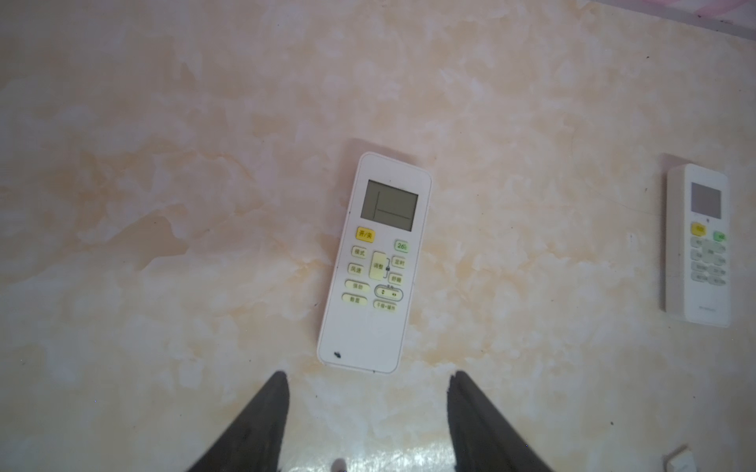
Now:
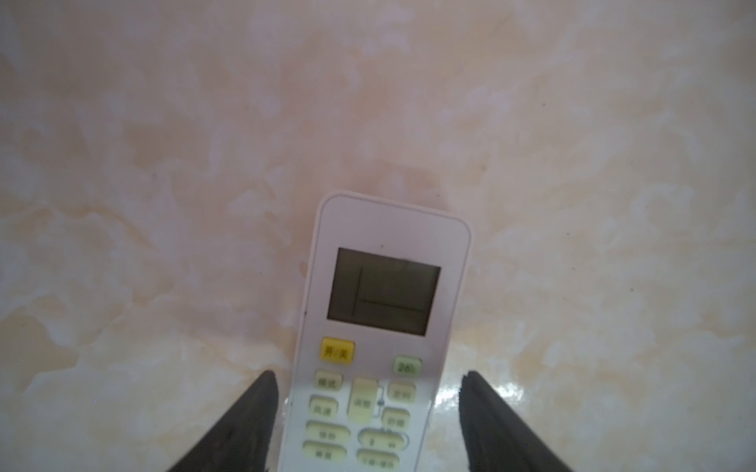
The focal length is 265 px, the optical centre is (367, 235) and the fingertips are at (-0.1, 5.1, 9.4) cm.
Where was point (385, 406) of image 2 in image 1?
[390, 271]
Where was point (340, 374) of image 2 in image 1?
[366, 249]
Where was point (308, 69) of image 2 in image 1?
[351, 101]
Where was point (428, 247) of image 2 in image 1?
[413, 184]
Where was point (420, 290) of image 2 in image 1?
[408, 207]
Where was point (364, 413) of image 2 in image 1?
[379, 272]
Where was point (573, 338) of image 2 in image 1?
[486, 253]
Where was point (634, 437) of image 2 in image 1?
[525, 317]
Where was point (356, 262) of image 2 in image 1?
[377, 189]
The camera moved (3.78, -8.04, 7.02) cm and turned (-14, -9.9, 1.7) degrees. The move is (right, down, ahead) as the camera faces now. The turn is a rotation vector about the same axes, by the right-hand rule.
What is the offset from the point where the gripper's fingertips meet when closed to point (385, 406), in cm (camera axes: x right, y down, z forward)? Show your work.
Same point in image 1: (390, 271)
Lens distortion: small
With the camera's turn undone = (390, 271) rotated by (14, 9.9, -1.7) degrees = (438, 204)
Disparity in y = 204 − 406 = -202 px
Pixels from centre = 204 − 235 = -31 px
Depth = (focal length × move down − pixels from centre × move ahead) ÷ disparity = (265 × (-8.04) − (-31) × 7.02) ÷ (-202) = (-2130.6 − (-217.62)) ÷ (-202) = -1912.98 ÷ (-202) = 9.5 cm
Right of the camera ≈ 0.6 cm
Down from the camera ≈ 5.7 cm
Offset = (right, down, depth) − fingertips = (0.6, 5.7, 9.5) − (-0.1, 5.1, 9.4) = (0.7, 0.6, 0.1) cm
Would the fingertips close on that exact spot? yes
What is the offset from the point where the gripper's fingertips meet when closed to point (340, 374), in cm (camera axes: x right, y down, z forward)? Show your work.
Same point in image 1: (366, 249)
Lens distortion: small
With the camera's turn undone = (366, 249) rotated by (14, 9.9, -1.7) degrees = (412, 182)
Disparity in y = 182 − 374 = -192 px
Pixels from centre = 182 − 235 = -53 px
Depth = (focal length × move down − pixels from centre × move ahead) ÷ disparity = (265 × (-8.04) − (-53) × 7.02) ÷ (-192) = (-2130.6 − (-372.06)) ÷ (-192) = -1758.54 ÷ (-192) = 9.2 cm
Right of the camera ≈ -0.9 cm
Down from the camera ≈ 4.5 cm
Offset = (right, down, depth) − fingertips = (-0.9, 4.5, 9.2) − (-0.1, 5.1, 9.4) = (-0.8, -0.6, -0.2) cm
Would the fingertips close on that exact spot? yes
